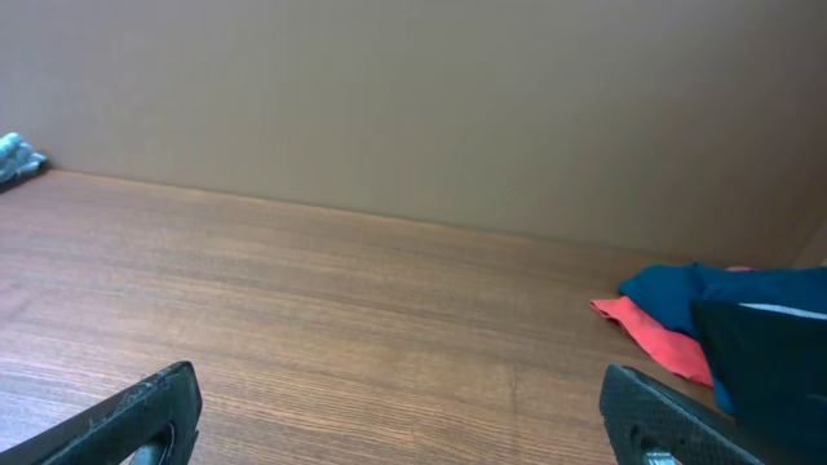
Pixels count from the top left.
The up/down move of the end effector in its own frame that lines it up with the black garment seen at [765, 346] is 16.9 centimetres down.
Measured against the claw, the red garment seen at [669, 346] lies right.
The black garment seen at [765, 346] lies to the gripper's right.
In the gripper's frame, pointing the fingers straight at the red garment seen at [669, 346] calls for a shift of 25.8 centimetres right and 20.5 centimetres down.
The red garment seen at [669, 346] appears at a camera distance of 41.5 centimetres.
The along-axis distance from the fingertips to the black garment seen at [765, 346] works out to 21.6 centimetres.
